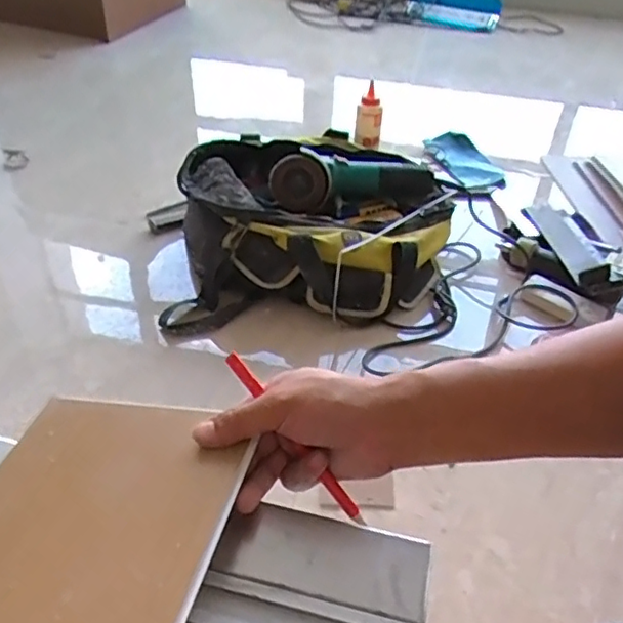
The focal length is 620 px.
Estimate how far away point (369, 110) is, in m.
1.23
